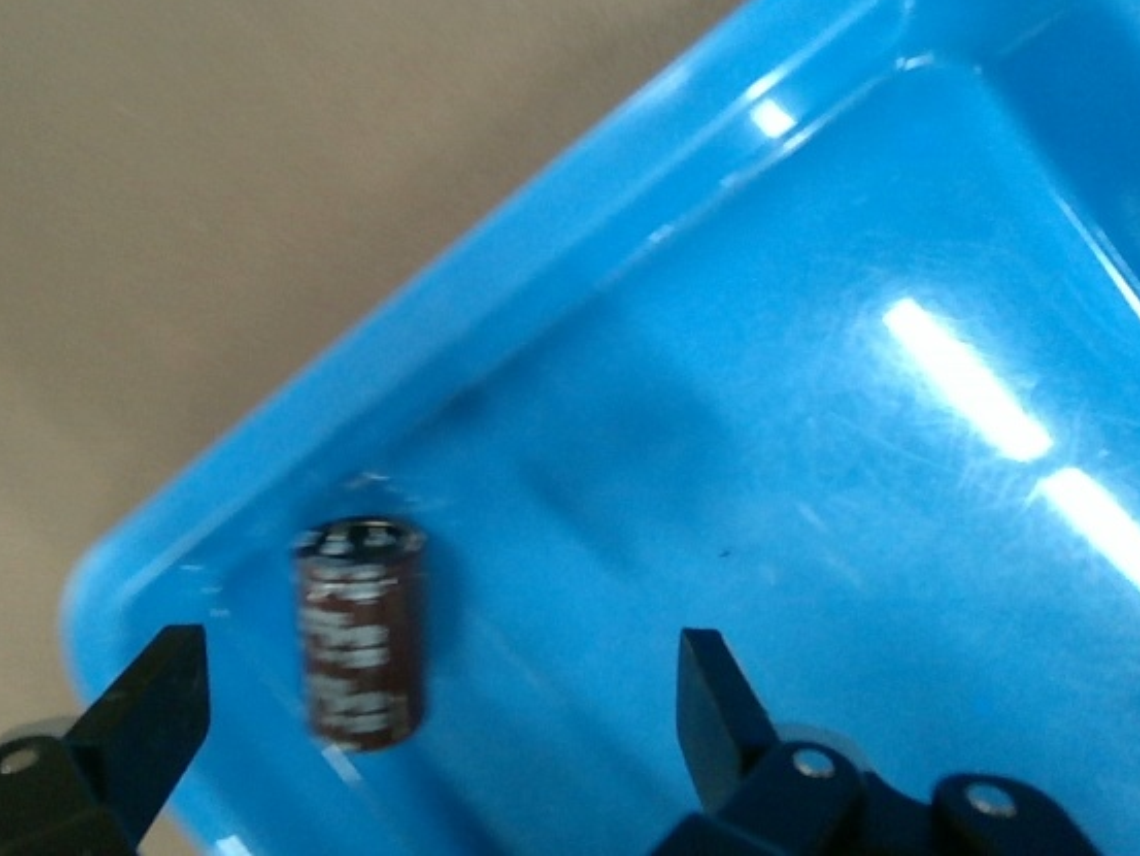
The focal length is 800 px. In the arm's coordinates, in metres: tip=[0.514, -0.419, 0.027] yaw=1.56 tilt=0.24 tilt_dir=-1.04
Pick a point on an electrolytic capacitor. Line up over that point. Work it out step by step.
Electrolytic capacitor: pixel (359, 632)
Where the gripper would land: (476, 600)
Gap right in the picture ≈ -0.019 m
Gap up in the picture ≈ 0.006 m (measured parallel to the ground, though from here the point appears below the landing spot)
Picture right, in the arm's axes = (cos(yaw), sin(yaw)) = (cos(1.56), sin(1.56)) = (0.011, 1.000)
Picture up, in the arm's axes = (-sin(yaw), cos(yaw)) = (-1.000, 0.011)
Move = gap right · picture right + gap up · picture up = -0.019 · (0.011, 1.000) + 0.006 · (-1.000, 0.011) = (-0.006, -0.019) m
Target = tip + move = (0.514, -0.419) + (-0.006, -0.019) = (0.508, -0.438) m
Distance to move = √((-0.006)² + (-0.019)²) = 0.01992 m
Lined up already (within 0.02 m)? 0.01992 < 0.02, so yes
